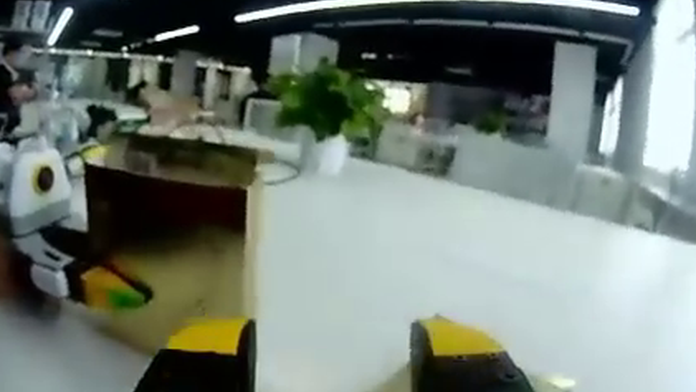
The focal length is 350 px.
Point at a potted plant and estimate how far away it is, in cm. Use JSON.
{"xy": [328, 101], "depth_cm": 93.7}
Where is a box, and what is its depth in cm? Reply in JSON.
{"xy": [174, 204], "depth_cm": 19.6}
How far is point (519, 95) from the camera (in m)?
4.85
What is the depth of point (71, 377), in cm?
16.9
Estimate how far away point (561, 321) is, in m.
0.32
